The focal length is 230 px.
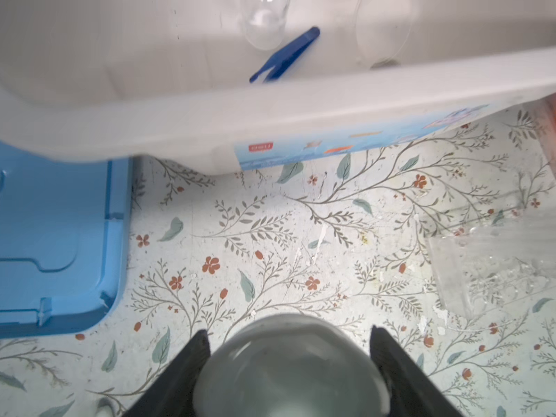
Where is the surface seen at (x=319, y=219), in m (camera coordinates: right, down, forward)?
(0.045, 0.011, 0.249)

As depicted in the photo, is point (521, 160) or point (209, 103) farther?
point (521, 160)

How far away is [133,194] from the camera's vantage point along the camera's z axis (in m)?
0.237

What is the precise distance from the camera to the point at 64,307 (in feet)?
0.730

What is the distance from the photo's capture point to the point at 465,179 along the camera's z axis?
0.264 m

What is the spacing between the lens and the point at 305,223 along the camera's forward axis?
0.247m

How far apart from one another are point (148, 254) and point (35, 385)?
140 mm

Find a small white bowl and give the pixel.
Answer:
(291,369)

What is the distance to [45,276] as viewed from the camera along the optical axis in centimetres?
22.1

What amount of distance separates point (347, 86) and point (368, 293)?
22.3cm

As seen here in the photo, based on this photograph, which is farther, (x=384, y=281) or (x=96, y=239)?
(x=384, y=281)

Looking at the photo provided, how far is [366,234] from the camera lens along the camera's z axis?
0.825 feet

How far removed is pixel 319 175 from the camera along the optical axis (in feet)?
0.825

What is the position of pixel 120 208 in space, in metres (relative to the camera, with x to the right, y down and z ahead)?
(-0.147, 0.000, 0.228)

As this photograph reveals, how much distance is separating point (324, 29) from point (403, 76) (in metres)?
0.228

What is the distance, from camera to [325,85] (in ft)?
0.252

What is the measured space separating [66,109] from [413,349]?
0.322 meters
